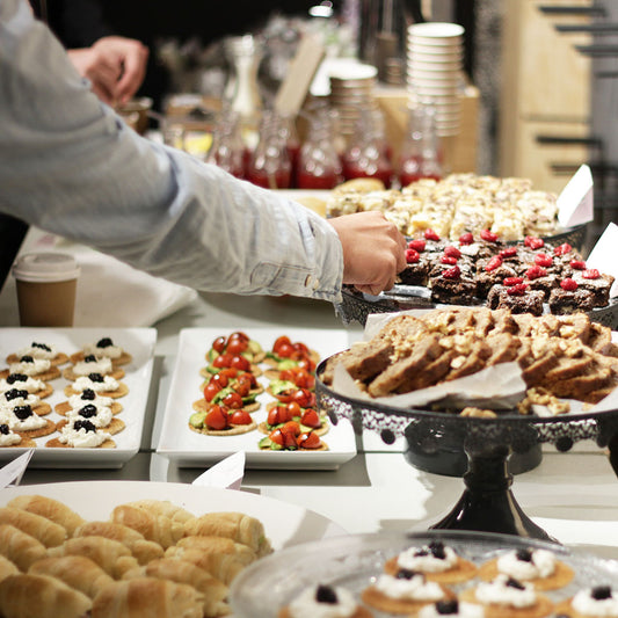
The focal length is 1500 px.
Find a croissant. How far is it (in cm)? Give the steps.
Position in the image: (190, 579)
Edge pixels: (131, 569), (228, 605)
Apparent size = √((228 - 131)² + (605 - 569)²) = 103 px
Real size ≈ 9.3 cm
Distance = focal length × real size / apparent size = 1500 × 9.3 / 103 = 135.4 cm
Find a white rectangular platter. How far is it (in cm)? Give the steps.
Position in the image: (226, 445)
Edge pixels: (166, 404), (349, 424)
Apparent size = √((349 - 166)² + (424 - 404)²) = 184 px
Real size ≈ 20.7 cm
Distance = focal length × real size / apparent size = 1500 × 20.7 / 184 = 168.8 cm
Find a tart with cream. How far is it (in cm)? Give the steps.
Position in the image: (530, 568)
Edge pixels: (481, 565), (573, 573)
Apparent size = √((573 - 481)² + (573 - 565)²) = 92 px
Real size ≈ 7.7 cm
Distance = focal length × real size / apparent size = 1500 × 7.7 / 92 = 125.5 cm
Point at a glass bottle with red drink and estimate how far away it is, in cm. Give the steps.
Position in the image: (319, 154)
Edge pixels: (318, 188), (324, 108)
Apparent size = √((324 - 318)² + (188 - 108)²) = 80 px
Real size ≈ 13.5 cm
Distance = focal length × real size / apparent size = 1500 × 13.5 / 80 = 253.1 cm
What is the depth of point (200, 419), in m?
1.716
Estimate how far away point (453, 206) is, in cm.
202.3
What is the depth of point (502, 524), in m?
1.466
